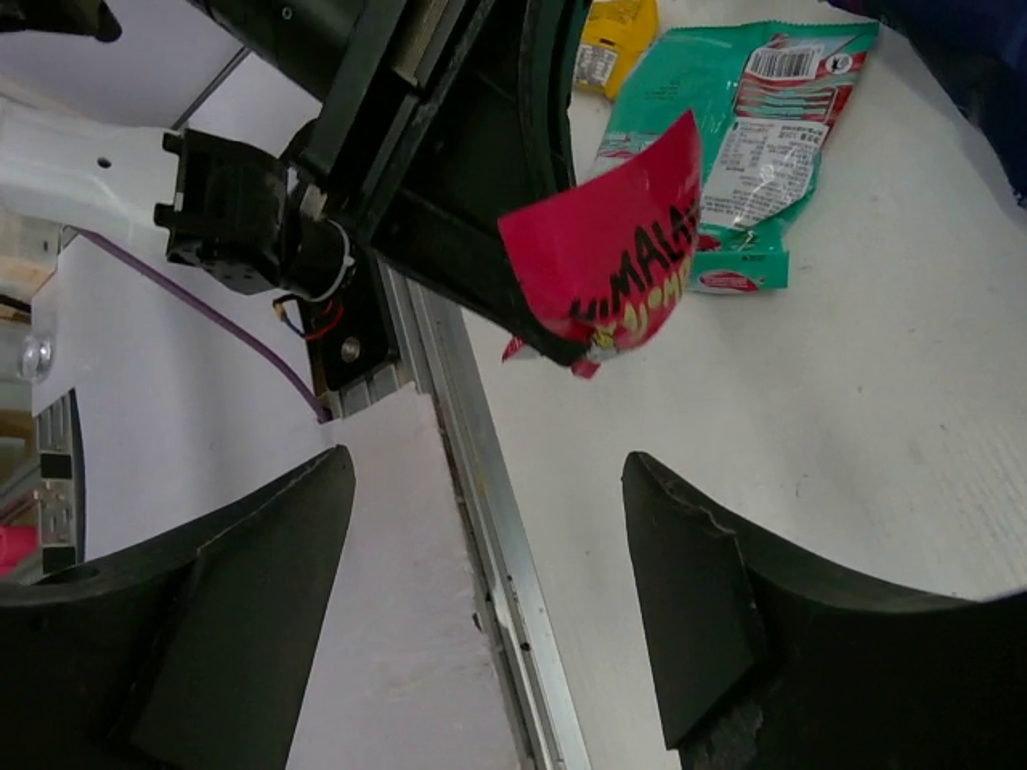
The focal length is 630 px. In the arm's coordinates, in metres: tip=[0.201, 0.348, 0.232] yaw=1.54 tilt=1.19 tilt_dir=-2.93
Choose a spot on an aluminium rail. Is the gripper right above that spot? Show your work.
Aluminium rail: at (499, 547)
Going straight down, the gripper lands at: (715, 510)
Gap right in the picture ≈ -0.139 m
Gap up in the picture ≈ -0.019 m
Picture right, in the arm's axes = (cos(yaw), sin(yaw)) = (cos(1.54), sin(1.54)) = (0.031, 1.000)
Picture up, in the arm's axes = (-sin(yaw), cos(yaw)) = (-1.000, 0.031)
Move = gap right · picture right + gap up · picture up = -0.139 · (0.031, 1.000) + (-0.019) · (-1.000, 0.031) = (0.015, -0.140) m
New position = tip + move = (0.201, 0.348) + (0.015, -0.140) = (0.216, 0.208) m
Length of the move = √(0.015² + (-0.140)²) = 0.141 m
Lined up (within 0.02 m)? 0.141 ≥ 0.02, so no
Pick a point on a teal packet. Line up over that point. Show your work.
Teal packet: at (755, 145)
Going straight down, the gripper lands at: (715, 510)
Gap right in the picture ≈ 0.041 m
Gap up in the picture ≈ 0.181 m
Picture right, in the arm's axes = (cos(yaw), sin(yaw)) = (cos(1.54), sin(1.54)) = (0.031, 1.000)
Picture up, in the arm's axes = (-sin(yaw), cos(yaw)) = (-1.000, 0.031)
Move = gap right · picture right + gap up · picture up = 0.041 · (0.031, 1.000) + 0.181 · (-1.000, 0.031) = (-0.180, 0.047) m
New position = tip + move = (0.201, 0.348) + (-0.180, 0.047) = (0.021, 0.395) m
Length of the move = √((-0.180)² + 0.047²) = 0.186 m
Lined up before moving (within 0.02 m)? 0.186 ≥ 0.02, so no
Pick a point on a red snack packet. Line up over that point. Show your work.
Red snack packet: at (618, 265)
Going straight down, the gripper lands at: (715, 510)
Gap right in the picture ≈ 0.022 m (measured parallel to the ground, though from here the point appears left of the landing spot)
Gap up in the picture ≈ 0.060 m
Picture right, in the arm's axes = (cos(yaw), sin(yaw)) = (cos(1.54), sin(1.54)) = (0.031, 1.000)
Picture up, in the arm's axes = (-sin(yaw), cos(yaw)) = (-1.000, 0.031)
Move = gap right · picture right + gap up · picture up = 0.022 · (0.031, 1.000) + 0.060 · (-1.000, 0.031) = (-0.059, 0.024) m
New position = tip + move = (0.201, 0.348) + (-0.059, 0.024) = (0.142, 0.372) m
Length of the move = √((-0.059)² + 0.024²) = 0.064 m
Lined up before moving (within 0.02 m)? 0.064 ≥ 0.02, so no
